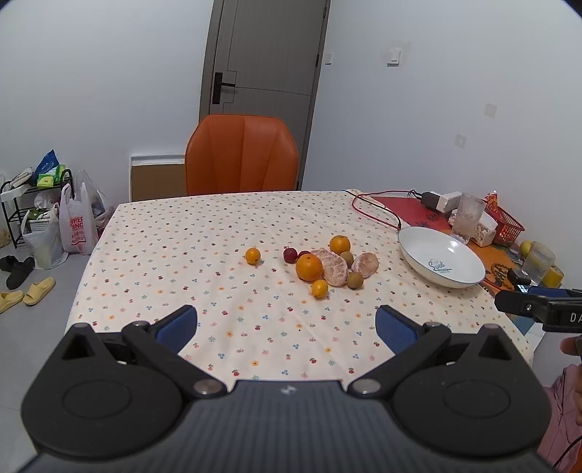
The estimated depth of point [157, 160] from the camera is 172.8 centimetres.
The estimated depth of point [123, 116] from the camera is 149.8 centimetres.
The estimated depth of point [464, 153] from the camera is 92.1 centimetres.
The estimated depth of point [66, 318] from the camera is 102.6 centimetres.
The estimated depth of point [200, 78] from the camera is 159.0 centimetres.
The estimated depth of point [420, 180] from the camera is 117.9 centimetres.
